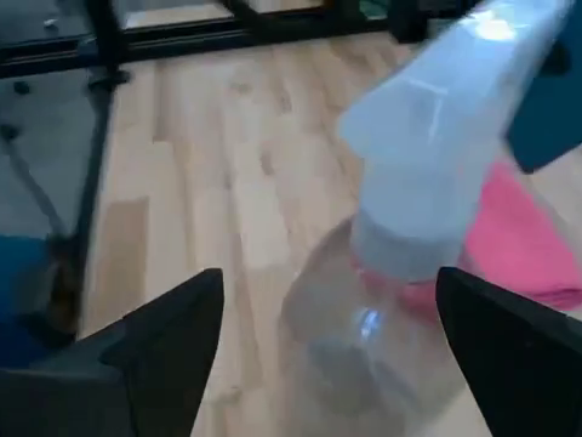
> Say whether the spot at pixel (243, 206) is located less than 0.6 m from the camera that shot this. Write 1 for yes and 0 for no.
1
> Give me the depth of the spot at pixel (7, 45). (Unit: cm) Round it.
60 cm.
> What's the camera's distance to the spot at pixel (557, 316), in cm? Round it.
8 cm.
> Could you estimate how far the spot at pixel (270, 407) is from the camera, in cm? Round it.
27 cm.
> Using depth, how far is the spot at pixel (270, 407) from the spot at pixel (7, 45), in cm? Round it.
66 cm.
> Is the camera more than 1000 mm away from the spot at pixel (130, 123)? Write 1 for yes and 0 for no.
0
